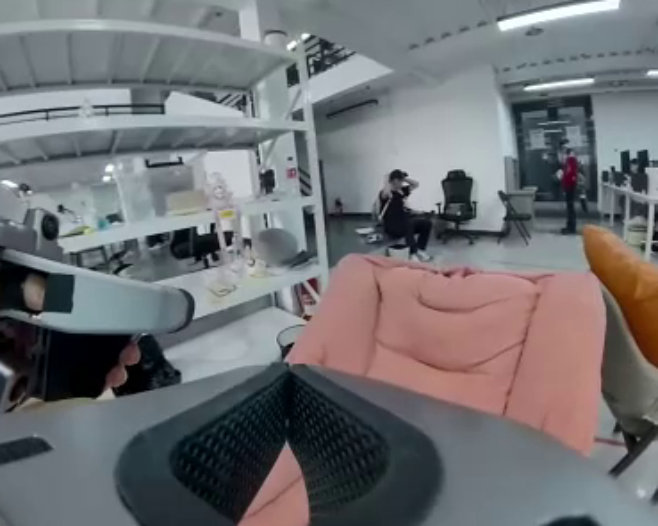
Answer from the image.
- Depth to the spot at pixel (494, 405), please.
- Roughly 495 millimeters from the viewpoint.
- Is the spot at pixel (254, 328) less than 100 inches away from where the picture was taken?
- Yes
